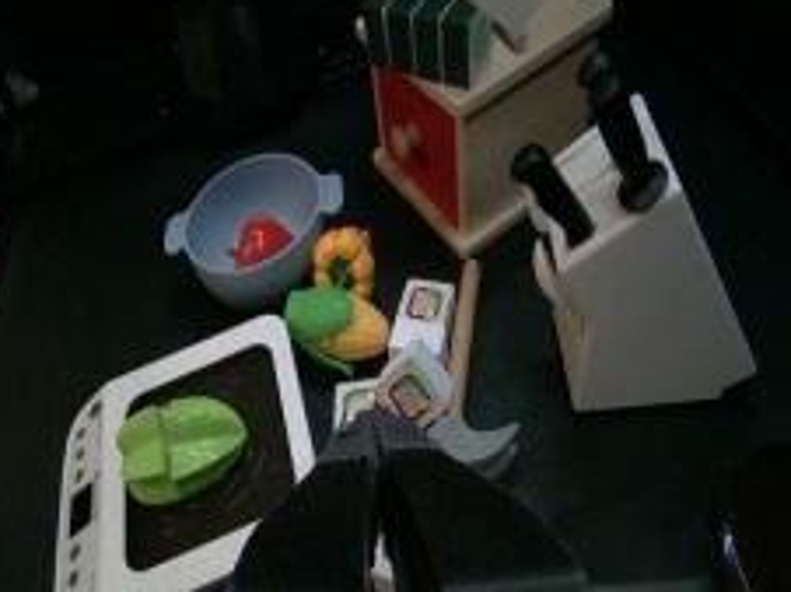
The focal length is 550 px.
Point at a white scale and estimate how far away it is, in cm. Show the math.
Location: (120, 562)
Edges: (61, 529), (306, 424)
Size in the image = sqrt((306 - 61)**2 + (529 - 424)**2) = 267 px
Real size ~ 18.4 cm
Distance = focal length * real size / size in the image = 550 * 18.4 / 267 = 37.9 cm
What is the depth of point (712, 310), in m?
0.322
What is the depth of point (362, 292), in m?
0.448
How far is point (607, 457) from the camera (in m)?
0.356
